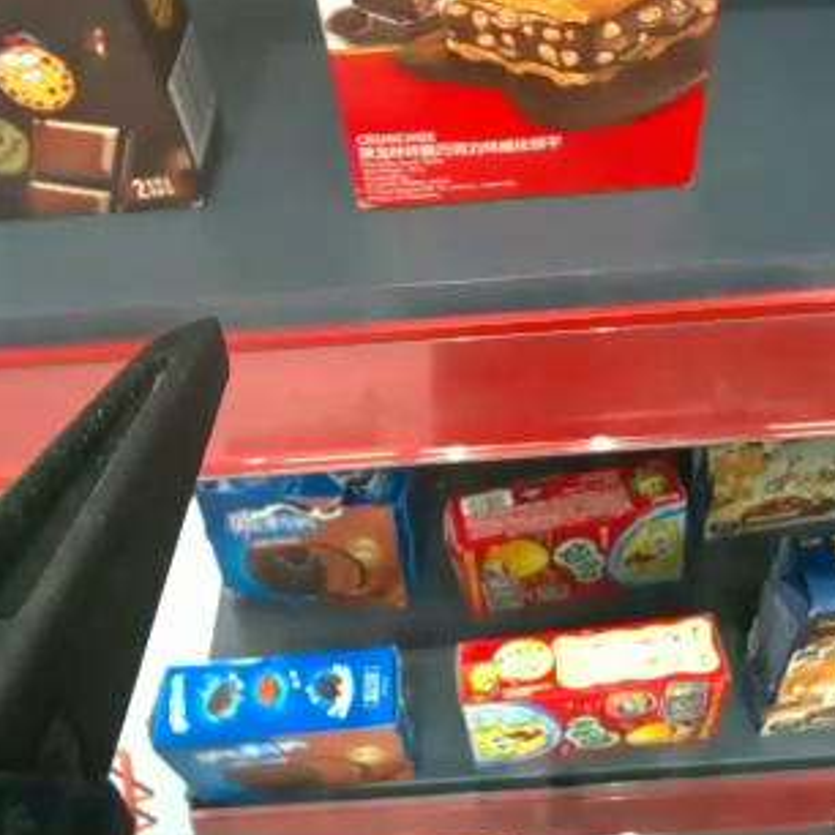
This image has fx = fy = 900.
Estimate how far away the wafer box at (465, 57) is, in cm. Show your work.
Physical span: about 9.8 cm
Edge pixels: (331, 57), (710, 57)
Apparent span = 710 - 331 = 379 px
Depth = focal length * physical span / apparent span = 900 * 9.8 / 379 = 23.3 cm
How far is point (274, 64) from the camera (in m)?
0.302
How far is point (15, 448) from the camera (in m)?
0.234
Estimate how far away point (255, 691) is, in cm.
47.8
